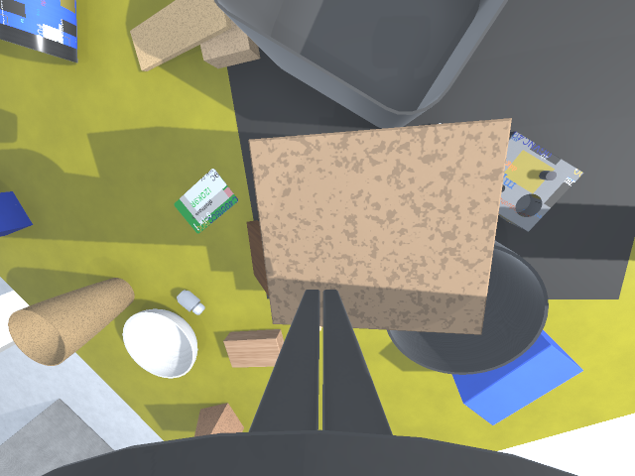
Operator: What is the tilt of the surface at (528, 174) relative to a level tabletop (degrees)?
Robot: 0
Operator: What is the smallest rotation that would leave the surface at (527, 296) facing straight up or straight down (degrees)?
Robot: 89
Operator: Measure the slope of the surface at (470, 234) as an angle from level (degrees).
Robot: 0
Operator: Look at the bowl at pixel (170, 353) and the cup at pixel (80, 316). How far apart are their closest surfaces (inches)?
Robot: 0.7
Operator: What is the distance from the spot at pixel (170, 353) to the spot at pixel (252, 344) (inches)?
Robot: 6.7
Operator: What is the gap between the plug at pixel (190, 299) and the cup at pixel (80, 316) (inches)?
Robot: 3.5
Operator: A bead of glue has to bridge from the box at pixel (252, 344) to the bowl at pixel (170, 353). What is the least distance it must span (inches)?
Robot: 1.7
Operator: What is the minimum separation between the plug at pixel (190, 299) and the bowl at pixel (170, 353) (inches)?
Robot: 0.7
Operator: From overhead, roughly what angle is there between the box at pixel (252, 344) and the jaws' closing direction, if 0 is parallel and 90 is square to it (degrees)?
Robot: 11
